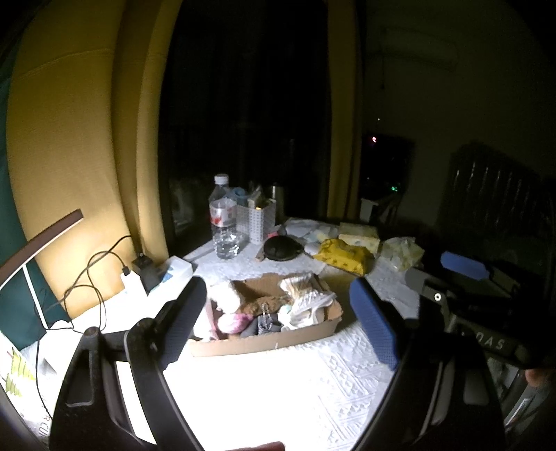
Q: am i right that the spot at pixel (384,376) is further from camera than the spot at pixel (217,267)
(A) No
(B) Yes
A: A
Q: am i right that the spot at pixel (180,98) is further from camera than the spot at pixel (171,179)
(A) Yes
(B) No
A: B
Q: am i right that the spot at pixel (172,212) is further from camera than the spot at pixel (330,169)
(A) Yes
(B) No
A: B
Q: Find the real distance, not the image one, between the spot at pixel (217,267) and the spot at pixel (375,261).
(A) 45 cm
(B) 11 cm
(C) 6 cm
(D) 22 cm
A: A
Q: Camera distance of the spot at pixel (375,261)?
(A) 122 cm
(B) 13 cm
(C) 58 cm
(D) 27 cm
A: C
